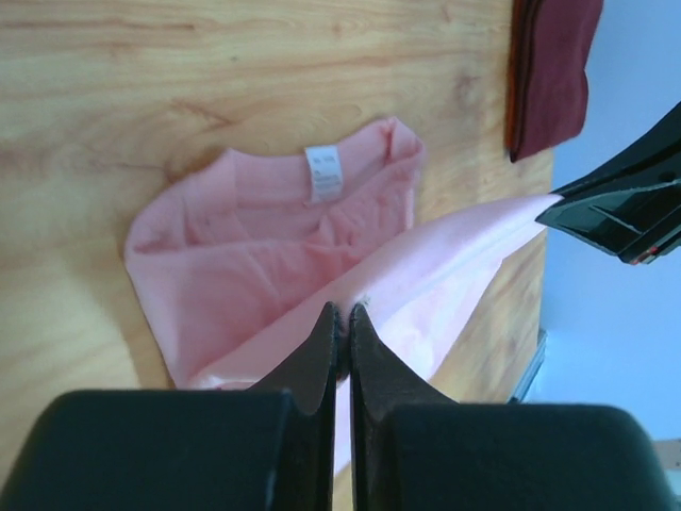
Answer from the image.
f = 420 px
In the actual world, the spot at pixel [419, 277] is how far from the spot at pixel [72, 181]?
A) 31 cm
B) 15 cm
B
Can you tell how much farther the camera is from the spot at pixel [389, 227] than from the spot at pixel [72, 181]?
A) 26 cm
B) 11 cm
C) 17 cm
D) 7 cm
C
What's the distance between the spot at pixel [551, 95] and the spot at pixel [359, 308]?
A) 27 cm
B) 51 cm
B
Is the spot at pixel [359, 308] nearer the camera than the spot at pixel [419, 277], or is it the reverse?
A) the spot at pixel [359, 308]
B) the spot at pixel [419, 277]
A
